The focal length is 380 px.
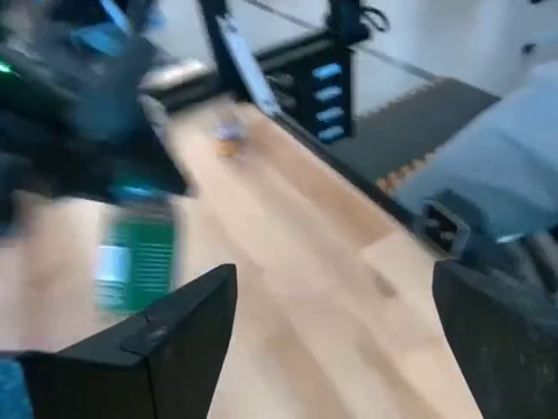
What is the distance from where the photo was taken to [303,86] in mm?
675

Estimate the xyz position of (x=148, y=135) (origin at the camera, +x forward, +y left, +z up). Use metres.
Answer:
(0.252, 0.086, 0.049)

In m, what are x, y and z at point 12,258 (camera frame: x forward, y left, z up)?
(0.406, 0.281, -0.052)

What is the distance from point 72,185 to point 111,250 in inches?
2.00

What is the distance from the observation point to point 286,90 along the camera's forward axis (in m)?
0.67

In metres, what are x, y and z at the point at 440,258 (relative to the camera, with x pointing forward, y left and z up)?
(0.329, -0.144, -0.044)

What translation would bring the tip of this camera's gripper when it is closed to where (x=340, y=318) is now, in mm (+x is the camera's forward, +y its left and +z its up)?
(192, -34, -68)

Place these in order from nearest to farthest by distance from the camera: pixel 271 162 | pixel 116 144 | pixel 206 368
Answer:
pixel 206 368 < pixel 116 144 < pixel 271 162

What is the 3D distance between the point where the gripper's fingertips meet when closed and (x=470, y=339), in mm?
39

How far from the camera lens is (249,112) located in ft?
1.85

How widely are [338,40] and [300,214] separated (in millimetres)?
415

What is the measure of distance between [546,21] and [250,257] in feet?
10.57

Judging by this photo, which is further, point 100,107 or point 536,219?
point 536,219

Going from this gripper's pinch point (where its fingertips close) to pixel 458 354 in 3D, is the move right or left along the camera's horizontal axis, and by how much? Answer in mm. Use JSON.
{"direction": "right", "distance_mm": 29}

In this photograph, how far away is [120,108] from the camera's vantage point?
18.6cm

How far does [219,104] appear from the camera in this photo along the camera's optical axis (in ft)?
1.96

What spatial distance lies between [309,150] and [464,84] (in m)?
2.12

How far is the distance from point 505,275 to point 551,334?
10.50 inches

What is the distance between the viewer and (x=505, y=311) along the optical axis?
0.07m

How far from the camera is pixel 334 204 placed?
39.8 cm

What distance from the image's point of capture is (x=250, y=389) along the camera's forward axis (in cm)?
27.1

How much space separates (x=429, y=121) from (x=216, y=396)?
2002mm

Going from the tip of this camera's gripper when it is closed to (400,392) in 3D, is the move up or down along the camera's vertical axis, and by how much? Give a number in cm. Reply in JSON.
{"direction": "down", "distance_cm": 10.6}

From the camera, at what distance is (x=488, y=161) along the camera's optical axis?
0.31m

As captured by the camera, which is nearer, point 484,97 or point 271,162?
point 271,162

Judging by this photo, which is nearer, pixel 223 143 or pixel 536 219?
pixel 536 219

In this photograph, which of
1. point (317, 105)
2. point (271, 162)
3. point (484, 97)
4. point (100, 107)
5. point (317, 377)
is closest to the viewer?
point (100, 107)
